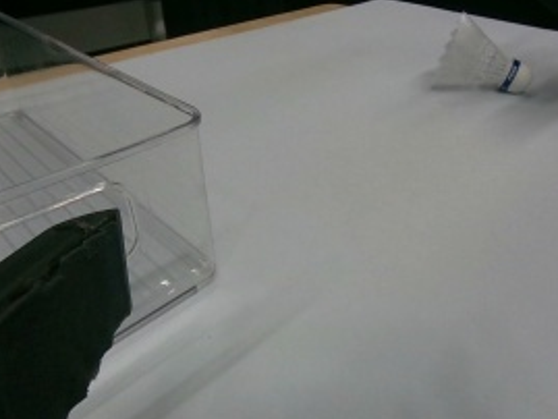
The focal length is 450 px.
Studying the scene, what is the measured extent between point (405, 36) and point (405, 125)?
232 mm

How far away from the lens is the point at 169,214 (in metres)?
0.169

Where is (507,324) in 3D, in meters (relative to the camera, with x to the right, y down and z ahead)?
(0.096, 0.048, 0.182)

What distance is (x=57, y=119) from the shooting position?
28.9 cm

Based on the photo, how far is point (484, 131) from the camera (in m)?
0.324

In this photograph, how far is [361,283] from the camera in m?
0.204

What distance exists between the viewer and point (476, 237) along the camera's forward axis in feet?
0.745

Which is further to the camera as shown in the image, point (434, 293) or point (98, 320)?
point (434, 293)

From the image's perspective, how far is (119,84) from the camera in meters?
0.199

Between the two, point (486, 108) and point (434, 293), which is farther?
point (486, 108)

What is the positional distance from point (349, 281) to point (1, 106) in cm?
31.0

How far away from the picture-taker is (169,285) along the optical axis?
18.6 cm

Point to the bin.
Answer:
[23, 193]

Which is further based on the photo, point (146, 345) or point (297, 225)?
point (297, 225)

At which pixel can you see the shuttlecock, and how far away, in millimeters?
(478, 61), 363 millimeters

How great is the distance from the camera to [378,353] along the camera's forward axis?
17.3cm

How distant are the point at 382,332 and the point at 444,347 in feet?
0.082

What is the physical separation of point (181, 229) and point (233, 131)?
0.160 meters

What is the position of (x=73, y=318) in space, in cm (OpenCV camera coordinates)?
(-3.2, 1.7, 7.2)
